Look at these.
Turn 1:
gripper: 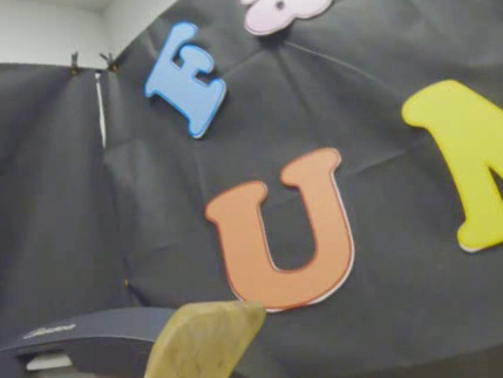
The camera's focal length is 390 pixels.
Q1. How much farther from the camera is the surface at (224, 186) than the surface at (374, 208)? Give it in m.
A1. 0.236 metres.

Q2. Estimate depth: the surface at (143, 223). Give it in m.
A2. 1.072 metres.

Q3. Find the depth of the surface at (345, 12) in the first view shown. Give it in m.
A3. 0.791 metres.

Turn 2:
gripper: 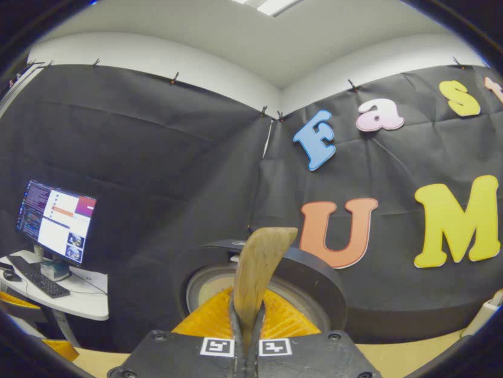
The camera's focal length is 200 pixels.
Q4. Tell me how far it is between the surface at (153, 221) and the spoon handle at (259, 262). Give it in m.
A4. 1.015 metres.

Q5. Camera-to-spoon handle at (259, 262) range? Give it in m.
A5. 0.102 metres.

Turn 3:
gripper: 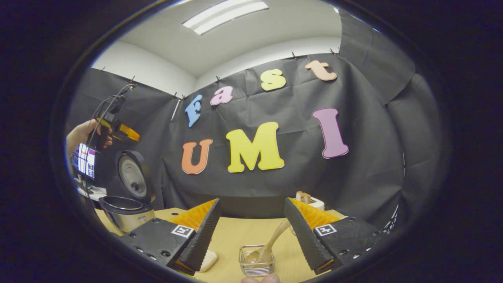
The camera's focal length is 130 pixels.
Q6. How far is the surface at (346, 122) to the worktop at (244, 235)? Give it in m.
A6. 0.842 metres.

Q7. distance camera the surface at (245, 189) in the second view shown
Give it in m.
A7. 1.232 metres.

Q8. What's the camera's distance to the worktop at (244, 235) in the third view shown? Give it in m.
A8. 0.470 metres.

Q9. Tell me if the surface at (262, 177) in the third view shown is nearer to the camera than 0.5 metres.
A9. No.

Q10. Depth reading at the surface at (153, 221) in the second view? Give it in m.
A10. 0.959 metres.

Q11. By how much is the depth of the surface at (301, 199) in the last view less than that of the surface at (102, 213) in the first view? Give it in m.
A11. 0.615 metres.

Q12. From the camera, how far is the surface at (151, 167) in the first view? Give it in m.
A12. 1.120 metres.

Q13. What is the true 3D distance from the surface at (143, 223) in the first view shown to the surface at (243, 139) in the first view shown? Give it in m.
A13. 0.402 metres.

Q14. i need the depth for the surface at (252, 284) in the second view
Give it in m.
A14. 0.098 metres.

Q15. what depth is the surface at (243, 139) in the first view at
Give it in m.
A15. 0.946 metres.

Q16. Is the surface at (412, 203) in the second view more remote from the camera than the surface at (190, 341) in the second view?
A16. Yes.

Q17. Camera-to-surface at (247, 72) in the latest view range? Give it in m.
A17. 0.998 metres.

